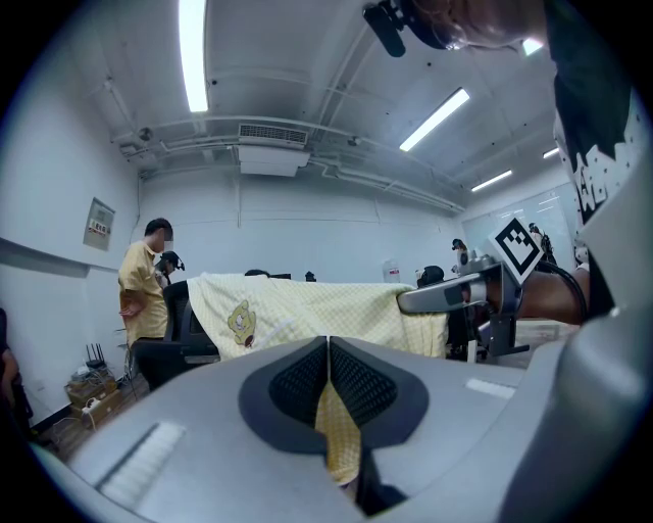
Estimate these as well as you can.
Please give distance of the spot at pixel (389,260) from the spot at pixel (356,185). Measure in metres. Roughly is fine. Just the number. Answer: 1.7
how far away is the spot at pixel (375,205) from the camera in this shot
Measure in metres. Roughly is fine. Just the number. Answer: 3.2
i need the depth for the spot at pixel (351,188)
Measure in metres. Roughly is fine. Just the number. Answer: 3.0
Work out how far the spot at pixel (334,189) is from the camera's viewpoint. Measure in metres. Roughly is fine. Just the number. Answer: 2.8
